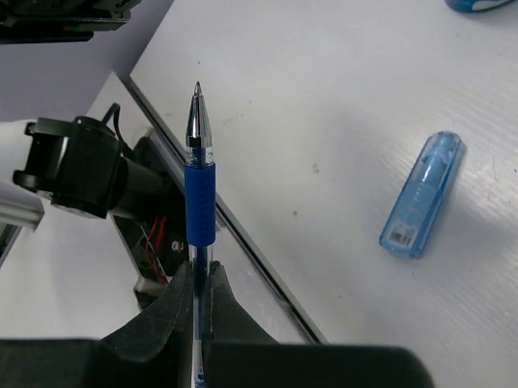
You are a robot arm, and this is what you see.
How long would the short blue stick be if I held it up to a ruler? Tell me briefly. Answer: Best guess, 8.5 cm.
What's the minimum gripper opening that fits around the short blue stick? Tell me briefly. Answer: Close to 2.4 cm.
Distance of the short blue stick at (421, 195) relative to the blue pen at (200, 180)? Tell me briefly. Answer: Best guess: 17.7 cm.
